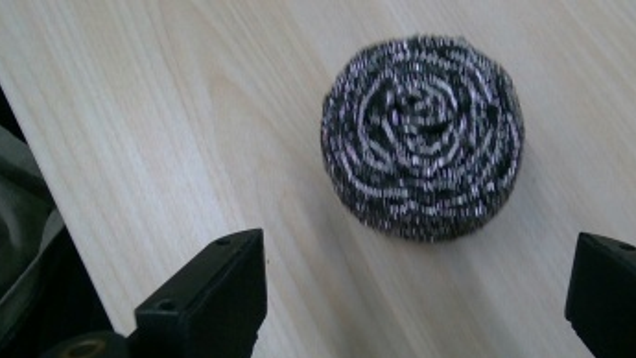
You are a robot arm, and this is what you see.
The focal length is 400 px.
Q: What's the camera's distance to the scourer seen at (x=423, y=137)? Use a full sentence.
A: Relative to the camera, the scourer seen at (x=423, y=137) sits at a depth of 0.104 meters.
Q: What's the minimum gripper opening that fits around the scourer seen at (x=423, y=137)? Use a full sentence.
A: Measured across, the scourer seen at (x=423, y=137) comes to 0.054 meters.
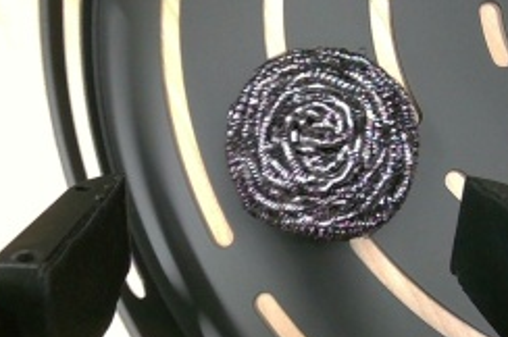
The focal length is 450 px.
Q: What's the camera's distance to the steel wool scouring ball seen at (x=323, y=142)? Use a full sentence.
A: Relative to the camera, the steel wool scouring ball seen at (x=323, y=142) sits at a depth of 0.129 meters.
Q: What's the minimum gripper opening that fits around the steel wool scouring ball seen at (x=323, y=142)? Use a full sentence.
A: Measured across, the steel wool scouring ball seen at (x=323, y=142) comes to 0.056 meters.
